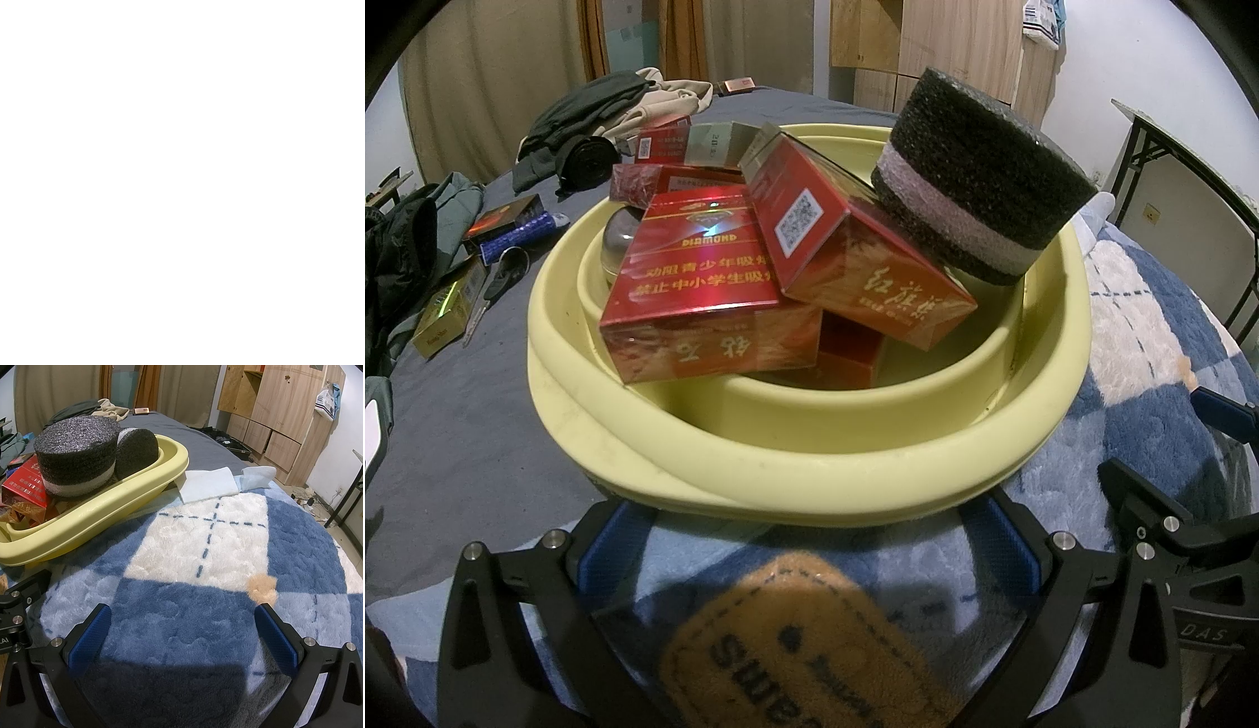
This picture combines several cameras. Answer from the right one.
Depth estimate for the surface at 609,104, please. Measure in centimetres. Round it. Roughly 29 cm.
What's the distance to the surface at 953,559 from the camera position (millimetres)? Roughly 88 mm.
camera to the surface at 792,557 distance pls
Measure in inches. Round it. Roughly 3 in.
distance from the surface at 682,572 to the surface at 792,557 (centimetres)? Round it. Roughly 3 cm.
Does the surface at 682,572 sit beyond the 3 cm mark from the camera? Yes.
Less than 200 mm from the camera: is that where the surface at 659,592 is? Yes.
